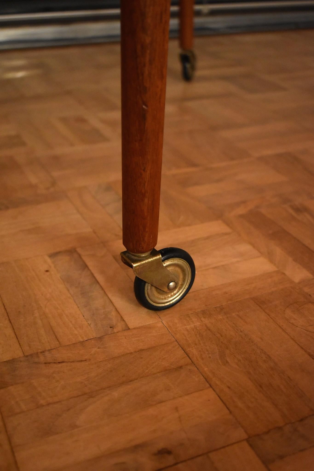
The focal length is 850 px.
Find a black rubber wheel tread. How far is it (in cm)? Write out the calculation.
Pixel: (164, 257)
Endpoints: (142, 305), (187, 253)
Size in pixels = √((187 − 142)² + (305 − 253)²) = 69 px
Actual size ≈ 5.0 cm
Distance from the camera = focal length × actual size / size in pixels = 850 × 5.0 / 69 = 61.6 cm
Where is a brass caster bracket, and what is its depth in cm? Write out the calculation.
Pixel: (150, 269)
Endpoints: (124, 251), (175, 286)
Size in pixels = √((175 − 124)² + (286 − 251)²) = 62 px
Actual size ≈ 4.4 cm
Distance from the camera = focal length × actual size / size in pixels = 850 × 4.4 / 62 = 60.3 cm
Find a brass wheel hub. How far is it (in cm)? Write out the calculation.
Pixel: (180, 283)
Endpoints: (153, 305), (188, 263)
Size in pixels = √((188 − 153)² + (305 − 263)²) = 55 px
Actual size ≈ 4.0 cm
Distance from the camera = focal length × actual size / size in pixels = 850 × 4.0 / 55 = 61.8 cm
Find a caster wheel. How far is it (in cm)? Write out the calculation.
Pixel: (178, 292)
Endpoints: (145, 307), (190, 256)
Size in pixels = √((190 − 145)² + (307 − 256)²) = 68 px
Actual size ≈ 5.0 cm
Distance from the camera = focal length × actual size / size in pixels = 850 × 5.0 / 68 = 62.5 cm
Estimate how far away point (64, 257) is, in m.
0.69
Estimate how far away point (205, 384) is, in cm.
56.6
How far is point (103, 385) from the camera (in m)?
0.56
